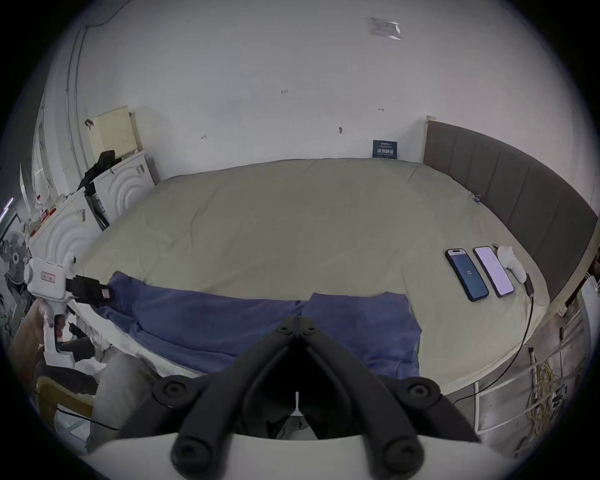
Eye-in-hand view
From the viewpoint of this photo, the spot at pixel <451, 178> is 64.3 cm away.
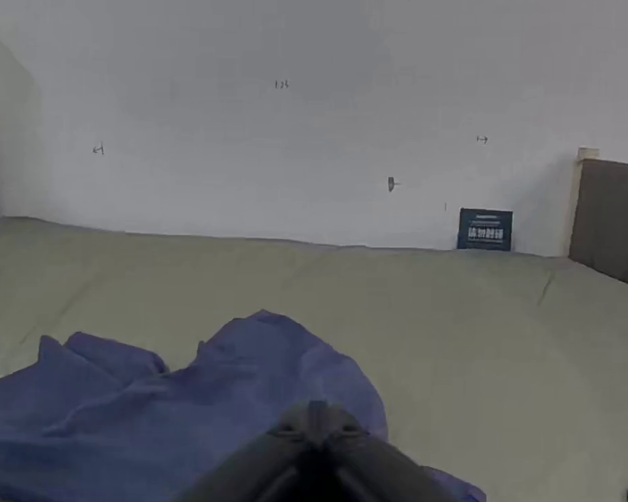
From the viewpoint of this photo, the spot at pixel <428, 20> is 99.1 cm away.
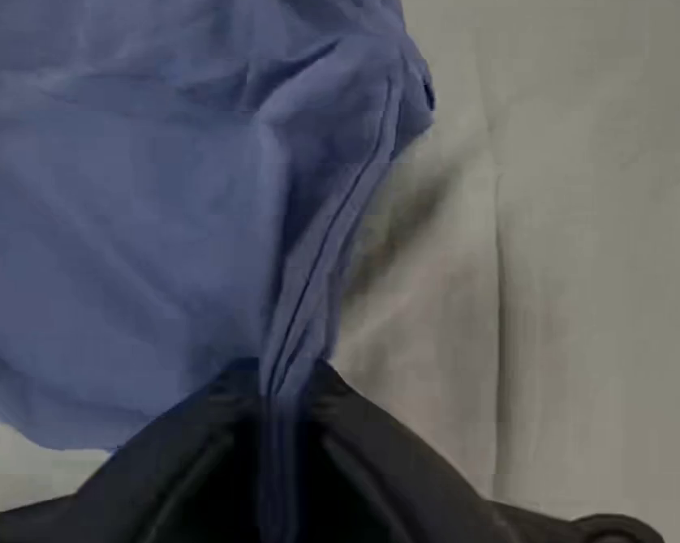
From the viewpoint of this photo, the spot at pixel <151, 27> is 20.2 cm away.
